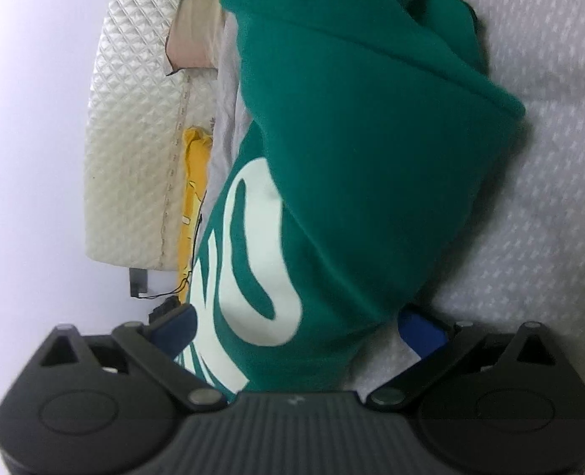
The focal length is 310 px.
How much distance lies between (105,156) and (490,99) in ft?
4.114

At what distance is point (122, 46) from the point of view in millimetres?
835

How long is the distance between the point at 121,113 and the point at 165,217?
0.457 meters

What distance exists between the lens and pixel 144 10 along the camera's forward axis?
2.563 feet

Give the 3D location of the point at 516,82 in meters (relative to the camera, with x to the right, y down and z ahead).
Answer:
(0.088, -0.061, 0.088)

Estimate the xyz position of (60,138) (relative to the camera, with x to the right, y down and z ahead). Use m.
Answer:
(-0.966, -0.407, 0.978)

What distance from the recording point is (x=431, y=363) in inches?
2.67

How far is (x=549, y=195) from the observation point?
81 mm

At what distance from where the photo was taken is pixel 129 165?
105.8 centimetres

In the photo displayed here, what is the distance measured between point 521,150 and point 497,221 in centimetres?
3.0

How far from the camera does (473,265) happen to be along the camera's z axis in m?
0.114

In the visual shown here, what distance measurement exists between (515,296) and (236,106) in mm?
637

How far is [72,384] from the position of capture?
5.1 centimetres

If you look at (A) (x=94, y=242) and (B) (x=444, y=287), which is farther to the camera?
(A) (x=94, y=242)

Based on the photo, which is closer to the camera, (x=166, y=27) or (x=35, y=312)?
(x=166, y=27)

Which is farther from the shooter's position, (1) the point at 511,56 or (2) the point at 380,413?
(1) the point at 511,56

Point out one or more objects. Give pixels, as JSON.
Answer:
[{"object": "bedspread", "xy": [566, 225]}, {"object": "hoodie", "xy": [360, 174]}]

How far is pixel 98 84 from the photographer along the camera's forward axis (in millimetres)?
883
